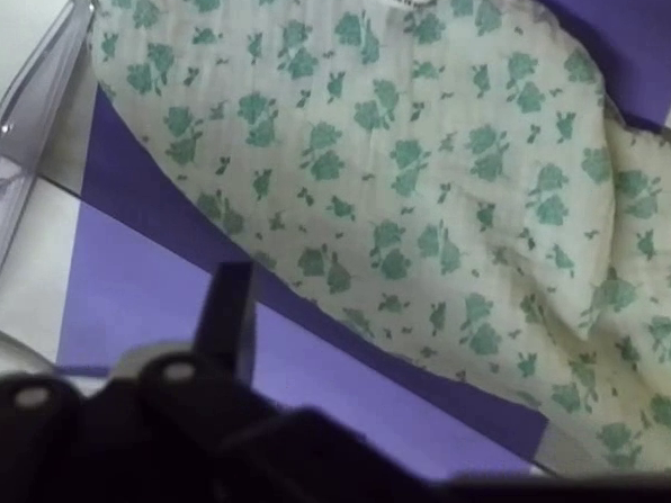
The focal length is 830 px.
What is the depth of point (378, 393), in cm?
42.3
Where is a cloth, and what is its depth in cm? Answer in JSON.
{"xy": [359, 99], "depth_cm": 37.4}
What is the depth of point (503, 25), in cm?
34.2
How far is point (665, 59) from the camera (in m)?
0.355
